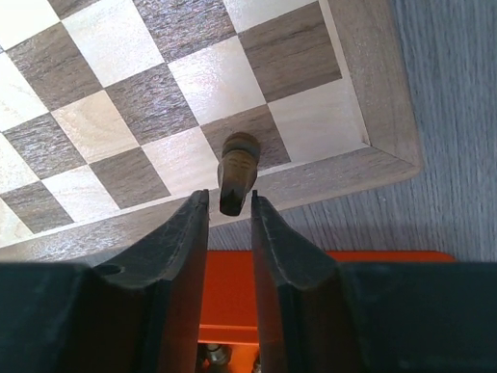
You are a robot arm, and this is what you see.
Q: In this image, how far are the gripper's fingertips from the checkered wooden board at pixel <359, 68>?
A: ~70 millimetres
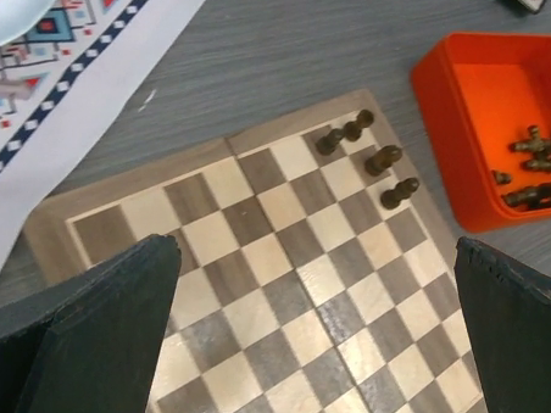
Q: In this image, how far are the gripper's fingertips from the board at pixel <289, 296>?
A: ~196 millimetres
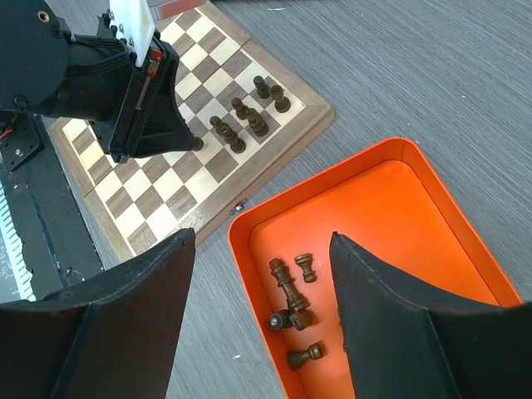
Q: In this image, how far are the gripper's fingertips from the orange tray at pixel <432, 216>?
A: ~217 millimetres
